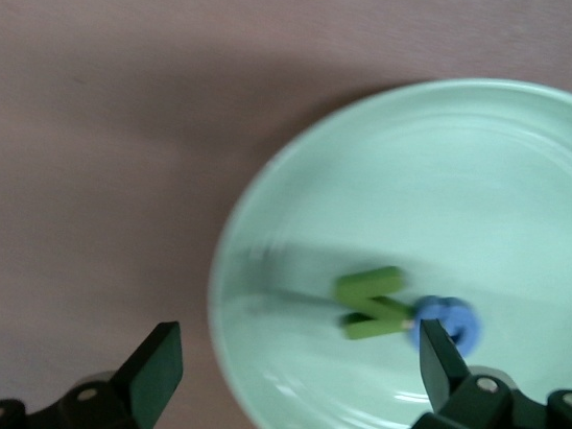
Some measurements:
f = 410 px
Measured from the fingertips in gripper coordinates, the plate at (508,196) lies 9 centimeters right, 5 centimeters up and 1 centimeter forward.
